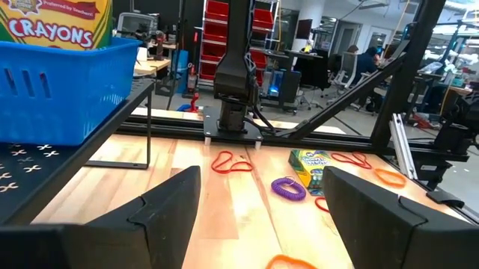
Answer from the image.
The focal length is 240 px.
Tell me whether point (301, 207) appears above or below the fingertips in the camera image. below
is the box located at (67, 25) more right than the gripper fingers no
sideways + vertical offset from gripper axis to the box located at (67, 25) left: 14.9 centimeters, then up: 7.4 centimeters
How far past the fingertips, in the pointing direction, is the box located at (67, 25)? 11.3 centimeters
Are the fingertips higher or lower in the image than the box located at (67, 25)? lower
